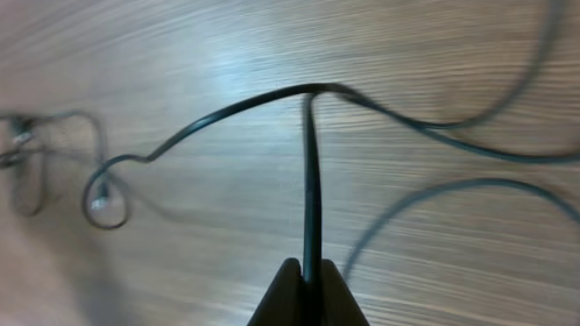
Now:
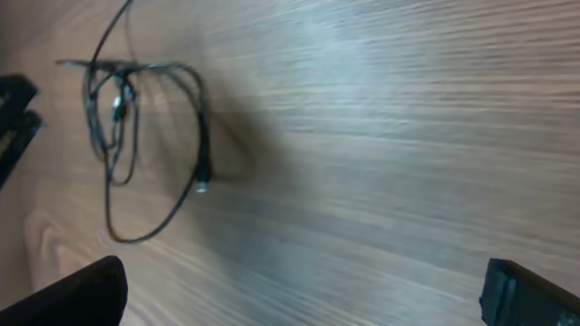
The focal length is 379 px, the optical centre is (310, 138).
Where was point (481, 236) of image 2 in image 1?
[267, 210]
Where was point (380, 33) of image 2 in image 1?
[209, 92]
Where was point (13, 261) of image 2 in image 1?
out of view
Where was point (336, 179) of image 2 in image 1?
[189, 187]
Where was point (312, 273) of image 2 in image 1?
[178, 256]
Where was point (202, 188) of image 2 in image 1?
[97, 204]
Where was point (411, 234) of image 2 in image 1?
[233, 216]
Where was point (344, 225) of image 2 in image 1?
[196, 217]
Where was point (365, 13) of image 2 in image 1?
[201, 79]
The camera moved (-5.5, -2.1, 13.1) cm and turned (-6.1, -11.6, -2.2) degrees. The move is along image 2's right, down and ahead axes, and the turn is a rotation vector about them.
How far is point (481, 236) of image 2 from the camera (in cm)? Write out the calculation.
Match in image 1: (267, 210)
Lens distortion: small
Without the rotation = (267, 210) rotated by (6.1, 11.6, 2.2) degrees = (342, 168)
Disparity in x = 342 - 481 = -139 px
Pixels from centre = 342 - 310 = 32 px
Depth = (focal length * move right - pixels from centre * move ahead) / disparity = (379 * (-5.5) - 32 * 13.1) / (-139) = (-2084.5 - 419.2) / (-139) = -2503.7 / (-139) = 18.0 cm
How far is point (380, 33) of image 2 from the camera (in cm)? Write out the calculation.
Match in image 1: (209, 92)
Lens distortion: small
Without the rotation = (209, 92) rotated by (6.1, 11.6, 2.2) degrees = (289, 50)
Disparity in x = 289 - 380 = -91 px
Pixels from centre = 289 - 310 = -21 px
Depth = (focal length * move right - pixels from centre * move ahead) / disparity = (379 * (-5.5) - (-21) * 13.1) / (-91) = (-2084.5 - (-275.1)) / (-91) = -1809.4 / (-91) = 19.9 cm
